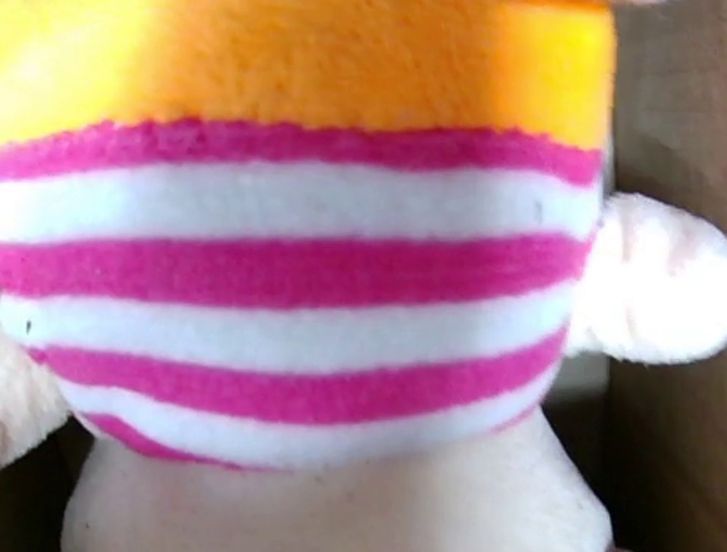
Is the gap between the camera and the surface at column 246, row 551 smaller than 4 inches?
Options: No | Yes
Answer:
Yes
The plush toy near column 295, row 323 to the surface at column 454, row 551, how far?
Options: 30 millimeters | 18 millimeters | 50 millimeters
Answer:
30 millimeters
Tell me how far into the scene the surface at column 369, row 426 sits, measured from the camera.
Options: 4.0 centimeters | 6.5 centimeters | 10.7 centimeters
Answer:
6.5 centimeters
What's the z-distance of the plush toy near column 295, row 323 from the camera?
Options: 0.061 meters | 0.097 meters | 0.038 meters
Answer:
0.061 meters
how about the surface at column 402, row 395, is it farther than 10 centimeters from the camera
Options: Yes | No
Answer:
No
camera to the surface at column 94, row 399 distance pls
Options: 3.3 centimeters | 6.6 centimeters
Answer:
6.6 centimeters
